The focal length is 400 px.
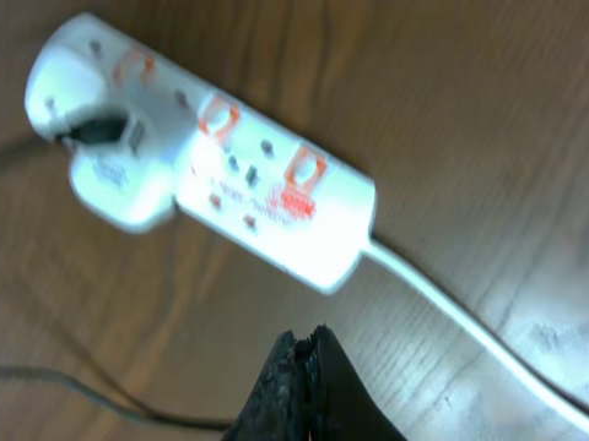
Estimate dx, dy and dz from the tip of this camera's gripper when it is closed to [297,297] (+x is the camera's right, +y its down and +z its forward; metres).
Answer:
(0.002, 0.013, 0.153)

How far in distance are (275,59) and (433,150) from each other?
0.341ft

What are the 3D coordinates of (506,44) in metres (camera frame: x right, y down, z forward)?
(0.113, -0.094, 0.212)

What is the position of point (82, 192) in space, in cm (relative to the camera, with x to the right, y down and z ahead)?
(-10.4, -1.4, 19.4)

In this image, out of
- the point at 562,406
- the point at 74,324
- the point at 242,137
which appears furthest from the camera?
the point at 74,324

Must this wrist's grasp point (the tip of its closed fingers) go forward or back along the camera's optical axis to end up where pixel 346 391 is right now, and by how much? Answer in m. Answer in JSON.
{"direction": "back", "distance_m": 0.027}

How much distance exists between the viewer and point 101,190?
0.19m

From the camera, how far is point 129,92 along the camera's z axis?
7.21 inches

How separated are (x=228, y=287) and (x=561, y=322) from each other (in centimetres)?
20.0

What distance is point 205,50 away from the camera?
9.06 inches

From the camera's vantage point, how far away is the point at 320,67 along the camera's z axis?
8.84 inches

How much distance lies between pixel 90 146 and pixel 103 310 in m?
0.13

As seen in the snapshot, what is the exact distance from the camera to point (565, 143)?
0.711 ft

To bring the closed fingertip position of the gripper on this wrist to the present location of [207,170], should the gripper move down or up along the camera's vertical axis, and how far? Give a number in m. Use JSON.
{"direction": "up", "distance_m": 0.061}

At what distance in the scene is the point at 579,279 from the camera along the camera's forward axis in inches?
8.96

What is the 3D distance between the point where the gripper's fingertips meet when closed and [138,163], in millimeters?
131

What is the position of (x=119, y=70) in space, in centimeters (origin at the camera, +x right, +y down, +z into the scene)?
(-9.4, -8.1, 21.3)

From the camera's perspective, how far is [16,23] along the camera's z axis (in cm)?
24.0

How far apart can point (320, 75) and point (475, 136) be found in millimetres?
93

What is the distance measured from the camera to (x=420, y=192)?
9.04 inches

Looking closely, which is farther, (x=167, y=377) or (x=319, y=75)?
(x=167, y=377)

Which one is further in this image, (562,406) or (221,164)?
(562,406)

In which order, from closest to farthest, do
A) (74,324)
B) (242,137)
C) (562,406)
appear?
1. (242,137)
2. (562,406)
3. (74,324)

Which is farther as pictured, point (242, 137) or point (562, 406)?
point (562, 406)

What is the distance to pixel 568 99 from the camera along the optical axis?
0.21 metres

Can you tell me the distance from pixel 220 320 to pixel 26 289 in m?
0.14

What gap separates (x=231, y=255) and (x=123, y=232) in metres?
0.07
